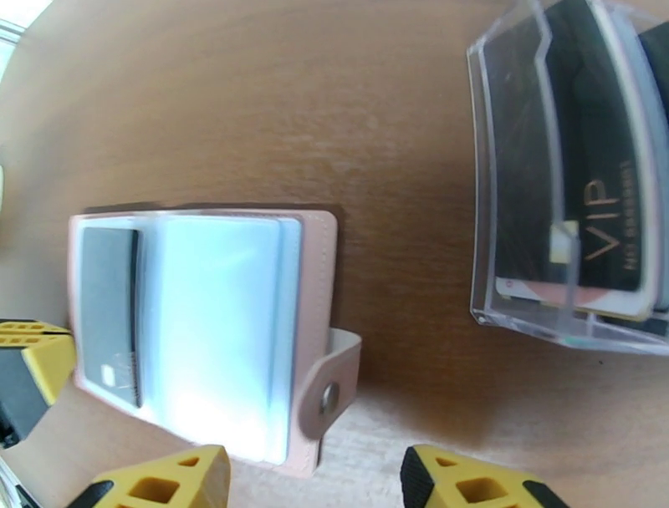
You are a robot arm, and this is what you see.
Along where the gripper points, the separation between its tips and the black credit card at pixel x=108, y=274 is 7.0 cm.
Along where the gripper points, the separation between its tips and the card holder at pixel x=291, y=244 is 5.6 cm.
The left-right offset of the black credit card at pixel x=108, y=274 with respect to the end effector is 10.7 cm left.
Lining the jaws up with the card holder at pixel x=291, y=244 requires a translation of 1.5 cm left and 3.8 cm up.
The TCP, moving up or down in the tool frame to center on the black credit card at pixel x=108, y=274, needs to go 2.0 cm up.
